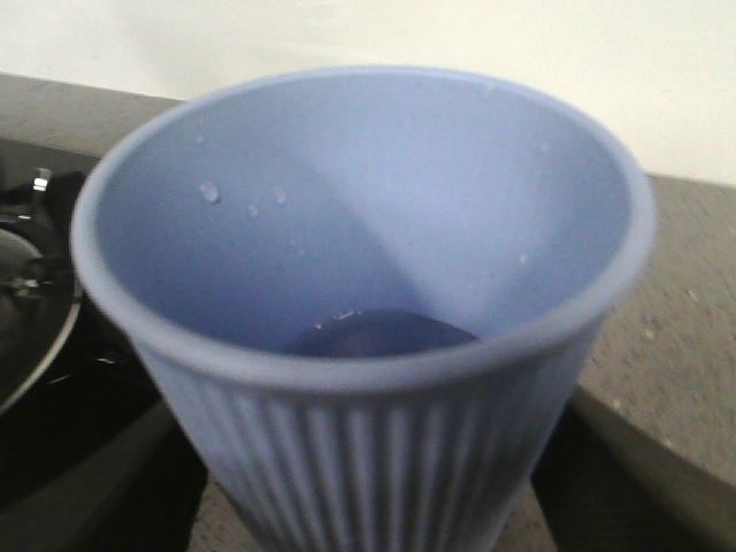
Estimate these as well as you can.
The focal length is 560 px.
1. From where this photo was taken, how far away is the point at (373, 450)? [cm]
Roughly 7.2 cm.
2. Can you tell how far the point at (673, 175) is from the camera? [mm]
Roughly 375 mm.
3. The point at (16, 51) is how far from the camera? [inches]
Roughly 18.7 in.
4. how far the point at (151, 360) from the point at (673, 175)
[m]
Roughly 0.384 m.
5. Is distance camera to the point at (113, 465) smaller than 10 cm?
Yes.
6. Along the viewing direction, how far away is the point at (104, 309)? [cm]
Roughly 7.1 cm.
